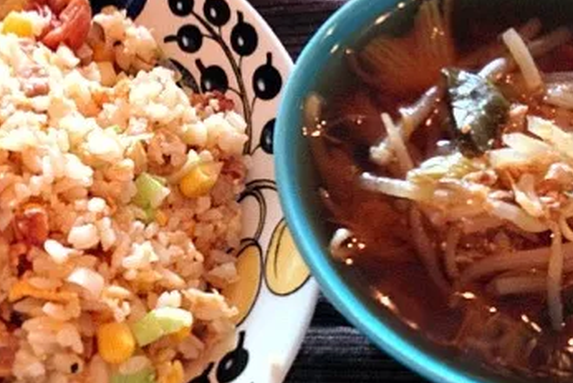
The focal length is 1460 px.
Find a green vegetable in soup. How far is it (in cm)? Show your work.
Position in the image: (474, 110)
Edges: (461, 68), (486, 150)
Size in pixels = √((486 − 461)² + (150 − 68)²) = 86 px
True size ≈ 3.0 cm
Distance from the camera = focal length × true size / size in pixels = 1460 × 3.0 / 86 = 50.9 cm
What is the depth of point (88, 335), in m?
0.519
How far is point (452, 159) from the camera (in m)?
0.507
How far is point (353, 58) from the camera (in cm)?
53.0
